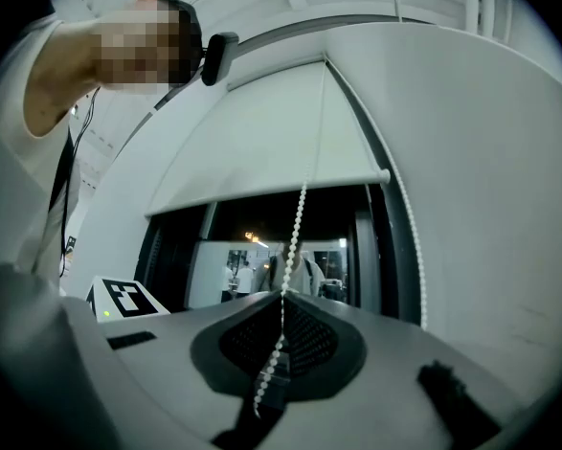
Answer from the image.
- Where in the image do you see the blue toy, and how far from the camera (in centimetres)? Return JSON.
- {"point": null, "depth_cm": null}
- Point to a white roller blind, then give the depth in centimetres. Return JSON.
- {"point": [263, 146], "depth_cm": 32}
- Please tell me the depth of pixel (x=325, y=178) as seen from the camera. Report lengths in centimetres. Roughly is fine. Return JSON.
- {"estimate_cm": 22}
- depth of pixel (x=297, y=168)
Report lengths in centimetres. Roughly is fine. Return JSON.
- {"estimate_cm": 26}
